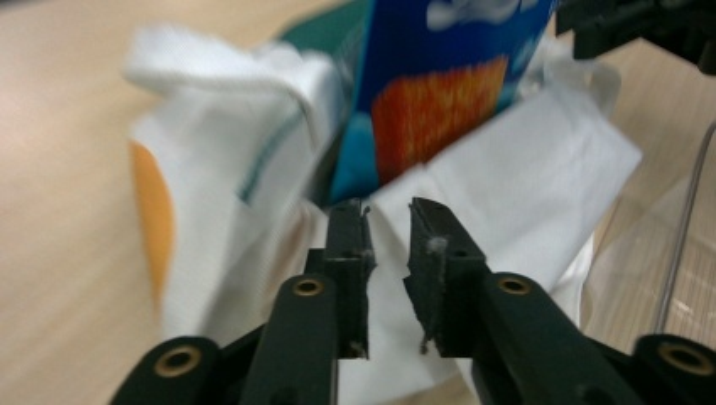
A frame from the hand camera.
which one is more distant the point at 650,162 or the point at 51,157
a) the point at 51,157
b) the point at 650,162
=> b
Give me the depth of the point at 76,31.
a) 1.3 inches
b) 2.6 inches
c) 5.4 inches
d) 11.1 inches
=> d
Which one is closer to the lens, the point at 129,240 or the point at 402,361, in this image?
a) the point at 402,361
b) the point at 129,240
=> a
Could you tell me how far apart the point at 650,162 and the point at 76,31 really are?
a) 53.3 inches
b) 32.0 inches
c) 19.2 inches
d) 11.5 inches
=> c
